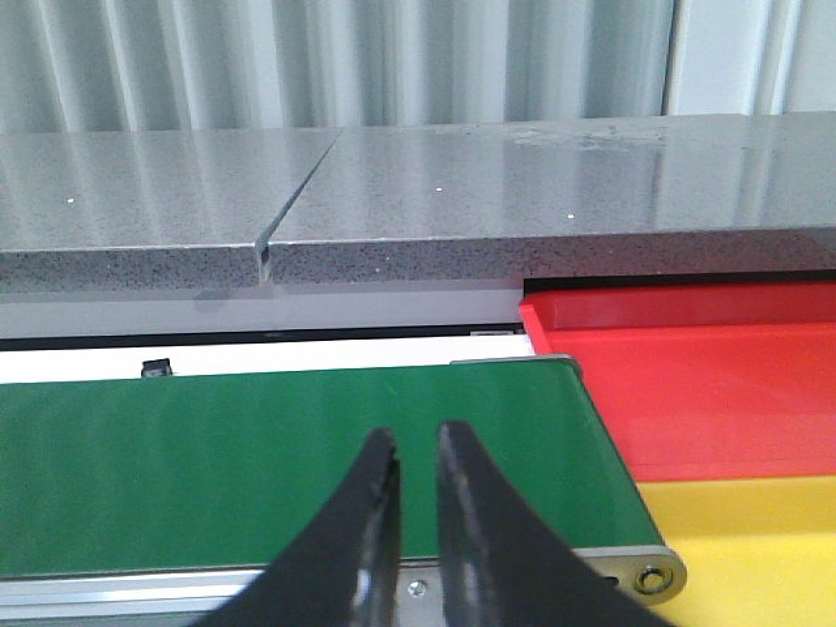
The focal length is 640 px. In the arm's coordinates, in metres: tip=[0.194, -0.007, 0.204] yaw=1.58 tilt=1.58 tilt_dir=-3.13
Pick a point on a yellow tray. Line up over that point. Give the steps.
Yellow tray: pixel (751, 541)
Spot straight below the gripper: (426, 473)
Offset right in the picture ≈ 0.150 m
Offset up in the picture ≈ 0.168 m, ignoring height (the point only appears below the landing spot because of the viewpoint)
Picture right, in the arm's axes = (cos(yaw), sin(yaw)) = (cos(1.58), sin(1.58)) = (-0.009, 1.000)
Picture up, in the arm's axes = (-sin(yaw), cos(yaw)) = (-1.000, -0.009)
Move = offset right · picture right + offset up · picture up = 0.150 · (-0.009, 1.000) + 0.168 · (-1.000, -0.009) = (-0.169, 0.148) m
Target = tip + move = (0.194, -0.007) + (-0.169, 0.148) = (0.025, 0.141) m
Length of the move = √((-0.169)² + 0.148²) = 0.225 m
Lined up before the move (within 0.02 m)? 0.225 ≥ 0.02, so no
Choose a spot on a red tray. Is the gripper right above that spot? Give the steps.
Red tray: pixel (706, 379)
Spot straight below the gripper: (426, 473)
Offset right in the picture ≈ 0.193 m
Offset up in the picture ≈ 0.325 m
Picture right, in the arm's axes = (cos(yaw), sin(yaw)) = (cos(1.58), sin(1.58)) = (-0.009, 1.000)
Picture up, in the arm's axes = (-sin(yaw), cos(yaw)) = (-1.000, -0.009)
Move = offset right · picture right + offset up · picture up = 0.193 · (-0.009, 1.000) + 0.325 · (-1.000, -0.009) = (-0.327, 0.190) m
Target = tip + move = (0.194, -0.007) + (-0.327, 0.190) = (-0.133, 0.183) m
Length of the move = √((-0.327)² + 0.190²) = 0.378 m
Lined up (within 0.02 m)? 0.378 ≥ 0.02, so no
